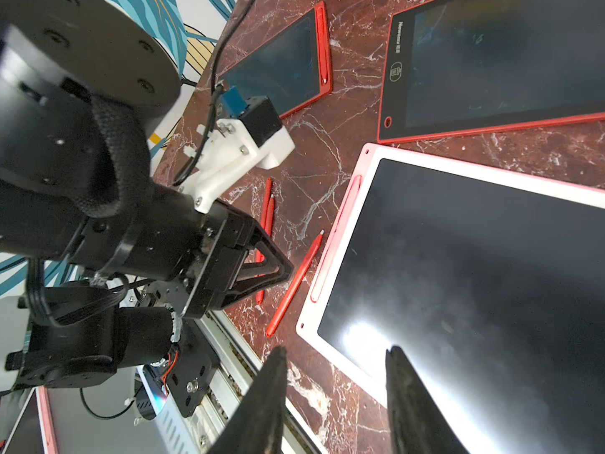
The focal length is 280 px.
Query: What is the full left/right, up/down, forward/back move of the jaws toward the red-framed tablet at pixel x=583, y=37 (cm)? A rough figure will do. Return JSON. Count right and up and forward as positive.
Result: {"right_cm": 18, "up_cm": 9, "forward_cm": 17}
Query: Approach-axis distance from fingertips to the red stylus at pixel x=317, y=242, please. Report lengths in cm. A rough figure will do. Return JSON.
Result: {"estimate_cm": 18}
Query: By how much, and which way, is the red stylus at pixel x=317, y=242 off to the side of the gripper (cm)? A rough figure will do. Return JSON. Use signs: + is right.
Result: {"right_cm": -2}
